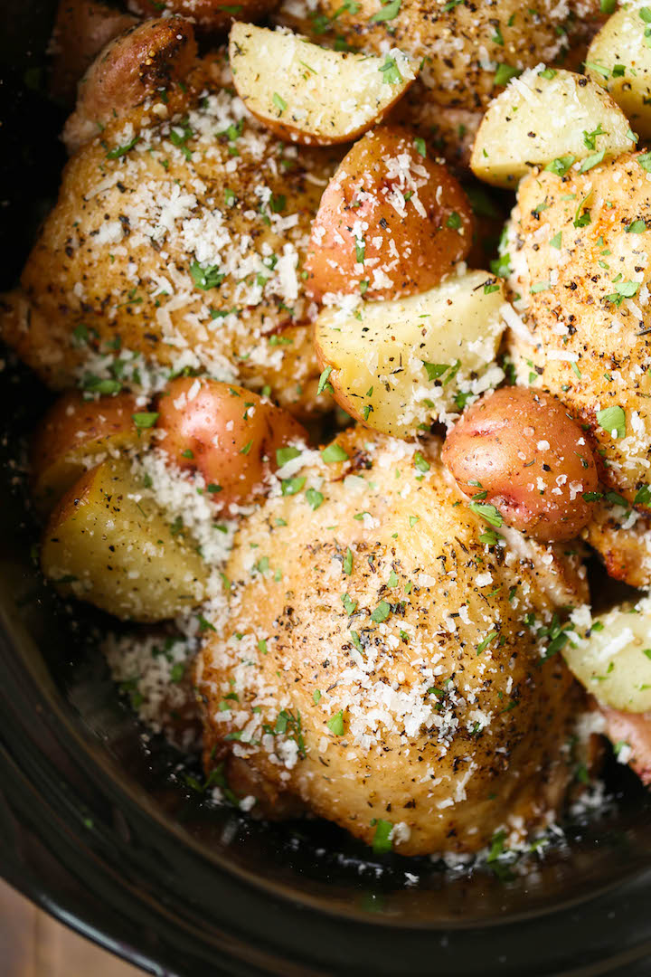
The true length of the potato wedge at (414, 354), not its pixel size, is 5 cm.
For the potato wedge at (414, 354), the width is 3 cm.
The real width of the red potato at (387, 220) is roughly 4 cm.
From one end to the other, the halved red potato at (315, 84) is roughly 4 cm.
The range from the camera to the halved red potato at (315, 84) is 35 cm.
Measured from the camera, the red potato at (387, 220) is 35 cm away.
